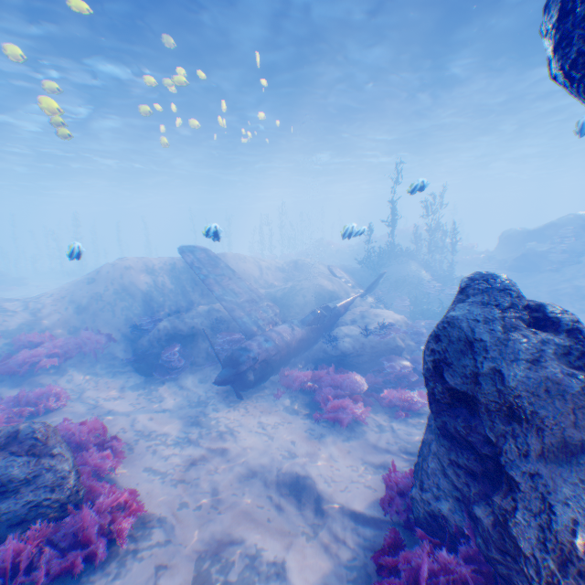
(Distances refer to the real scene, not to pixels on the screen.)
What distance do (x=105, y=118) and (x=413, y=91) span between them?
68.3ft

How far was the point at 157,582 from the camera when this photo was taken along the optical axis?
3.85 meters

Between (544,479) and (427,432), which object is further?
(427,432)

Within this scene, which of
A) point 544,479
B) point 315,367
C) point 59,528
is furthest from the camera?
point 315,367

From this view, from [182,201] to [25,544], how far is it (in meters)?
72.5

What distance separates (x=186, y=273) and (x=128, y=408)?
7.96 m

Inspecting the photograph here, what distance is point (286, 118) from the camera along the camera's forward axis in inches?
860

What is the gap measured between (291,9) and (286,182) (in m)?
38.4

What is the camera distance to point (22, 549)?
12.8 ft

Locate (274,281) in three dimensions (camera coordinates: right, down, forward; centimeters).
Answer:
(-106, -63, 1744)

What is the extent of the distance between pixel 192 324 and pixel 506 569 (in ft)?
36.1

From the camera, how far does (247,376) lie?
362 inches

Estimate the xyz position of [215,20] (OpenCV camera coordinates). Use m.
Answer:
(-3.08, -10.84, 11.66)

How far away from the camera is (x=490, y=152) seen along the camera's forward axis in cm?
3466

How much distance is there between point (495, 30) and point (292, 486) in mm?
19294

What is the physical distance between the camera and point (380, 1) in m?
11.0

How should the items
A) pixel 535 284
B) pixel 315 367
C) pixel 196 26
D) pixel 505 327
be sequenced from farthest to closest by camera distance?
pixel 535 284, pixel 196 26, pixel 315 367, pixel 505 327

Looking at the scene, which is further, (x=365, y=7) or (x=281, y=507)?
(x=365, y=7)

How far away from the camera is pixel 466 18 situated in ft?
39.9

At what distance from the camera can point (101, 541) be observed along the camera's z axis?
407 centimetres

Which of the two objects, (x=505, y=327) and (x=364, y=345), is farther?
(x=364, y=345)

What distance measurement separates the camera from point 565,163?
43.1m

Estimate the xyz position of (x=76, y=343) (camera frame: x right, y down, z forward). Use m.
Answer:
(-7.97, 1.87, 10.79)
